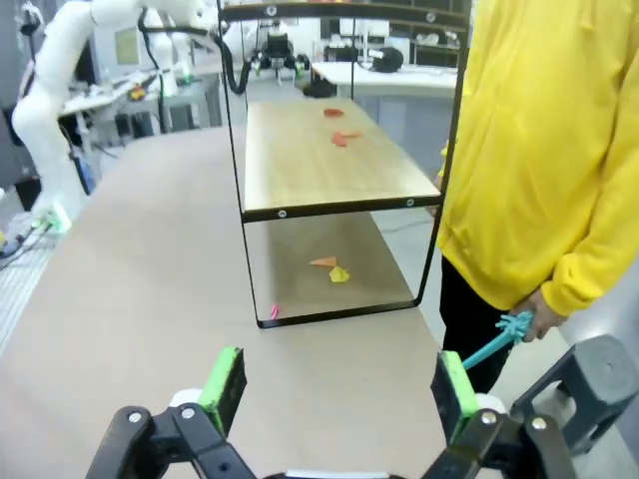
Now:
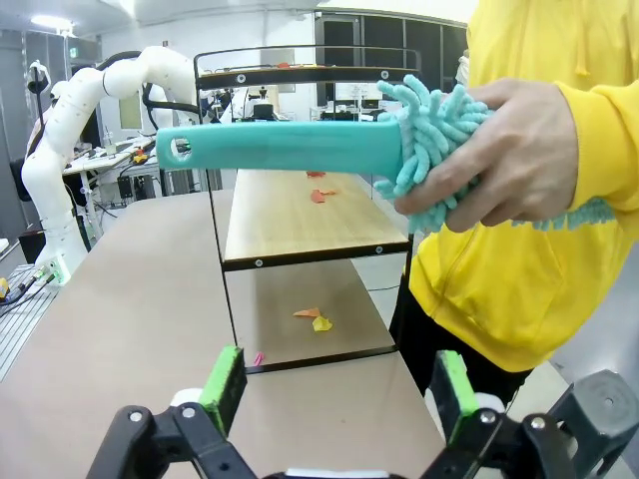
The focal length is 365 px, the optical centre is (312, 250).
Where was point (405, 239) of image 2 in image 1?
[438, 192]
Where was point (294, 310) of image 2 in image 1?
[310, 259]
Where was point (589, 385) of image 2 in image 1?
[590, 348]
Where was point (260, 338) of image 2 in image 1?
[274, 290]
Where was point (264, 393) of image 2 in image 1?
[279, 350]
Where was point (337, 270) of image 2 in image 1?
[354, 217]
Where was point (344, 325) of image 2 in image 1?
[363, 277]
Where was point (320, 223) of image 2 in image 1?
[346, 171]
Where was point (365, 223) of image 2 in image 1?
[395, 173]
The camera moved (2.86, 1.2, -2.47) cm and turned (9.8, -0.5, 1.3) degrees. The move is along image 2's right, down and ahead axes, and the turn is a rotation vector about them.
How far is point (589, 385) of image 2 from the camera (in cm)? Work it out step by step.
Same point in image 1: (590, 348)
Lens distortion: too large to triangulate
Depth ~ 62.2 cm
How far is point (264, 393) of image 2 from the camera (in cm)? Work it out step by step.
Same point in image 1: (279, 350)
Lens distortion: too large to triangulate
Depth ~ 40.1 cm
